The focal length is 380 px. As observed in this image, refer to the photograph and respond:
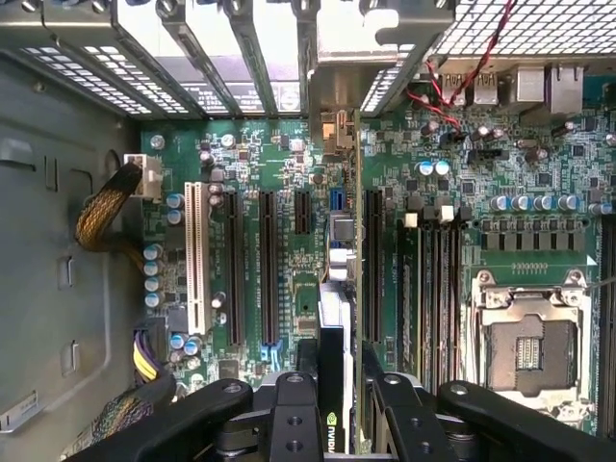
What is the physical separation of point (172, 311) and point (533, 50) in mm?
232

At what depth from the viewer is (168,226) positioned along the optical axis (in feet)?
0.717

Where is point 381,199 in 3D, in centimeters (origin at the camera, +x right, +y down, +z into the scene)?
(4.1, -2.0, 21.5)

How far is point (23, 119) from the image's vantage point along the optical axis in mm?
140

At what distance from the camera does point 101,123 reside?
0.193 m

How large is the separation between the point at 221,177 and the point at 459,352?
0.175 meters

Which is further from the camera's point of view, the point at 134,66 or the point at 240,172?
the point at 240,172

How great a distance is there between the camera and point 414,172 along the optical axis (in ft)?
0.729

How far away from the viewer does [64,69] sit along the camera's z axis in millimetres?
144

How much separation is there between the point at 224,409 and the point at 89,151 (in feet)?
0.484

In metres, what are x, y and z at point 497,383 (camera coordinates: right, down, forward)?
(0.114, 0.090, 0.228)

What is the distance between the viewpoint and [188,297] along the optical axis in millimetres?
210

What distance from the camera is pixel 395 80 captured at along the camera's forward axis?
161 millimetres

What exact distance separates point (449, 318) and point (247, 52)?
0.181 meters

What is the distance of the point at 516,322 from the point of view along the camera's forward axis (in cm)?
22.6

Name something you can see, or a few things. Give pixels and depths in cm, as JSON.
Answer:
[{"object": "green motherboard", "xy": [280, 164], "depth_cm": 22.2}]

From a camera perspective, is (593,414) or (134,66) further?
(593,414)

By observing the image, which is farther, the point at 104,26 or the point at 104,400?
the point at 104,400
